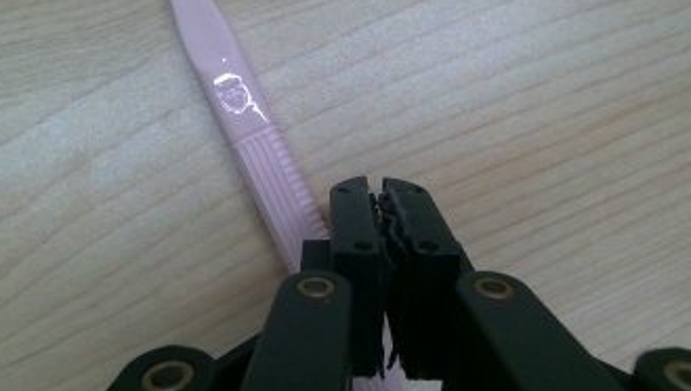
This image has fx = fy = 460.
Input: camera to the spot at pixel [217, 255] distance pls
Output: 107mm
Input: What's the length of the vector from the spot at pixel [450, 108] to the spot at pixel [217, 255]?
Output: 69mm
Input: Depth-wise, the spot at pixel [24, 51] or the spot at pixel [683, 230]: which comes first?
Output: the spot at pixel [24, 51]
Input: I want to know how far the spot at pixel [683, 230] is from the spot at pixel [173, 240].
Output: 138mm
